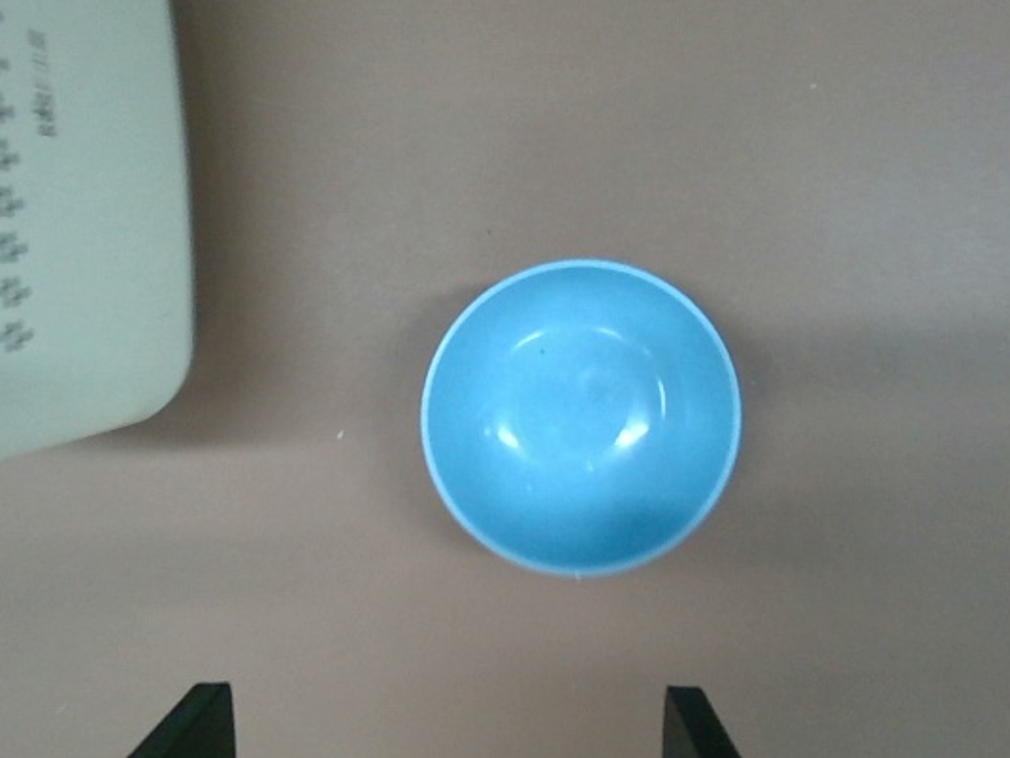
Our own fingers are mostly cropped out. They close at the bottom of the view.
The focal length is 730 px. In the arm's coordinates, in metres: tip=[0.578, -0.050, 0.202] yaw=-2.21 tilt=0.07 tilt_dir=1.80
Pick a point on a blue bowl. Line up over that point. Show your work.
Blue bowl: pixel (583, 396)
Where the gripper would land: (486, 543)
Offset right in the image ≈ 0.045 m
Offset up in the image ≈ 0.061 m
Image right, in the arm's axes = (cos(yaw), sin(yaw)) = (cos(-2.21), sin(-2.21)) = (-0.597, -0.803)
Image up, in the arm's axes = (-sin(yaw), cos(yaw)) = (0.803, -0.597)
Move = offset right · image right + offset up · image up = 0.045 · (-0.597, -0.803) + 0.061 · (0.803, -0.597) = (0.022, -0.073) m
Goal = tip + move = (0.578, -0.050) + (0.022, -0.073) = (0.600, -0.123) m
Distance to move = √(0.022² + (-0.073)²) = 0.076 m
Lined up before the move (within 0.02 m)? 0.076 ≥ 0.02, so no
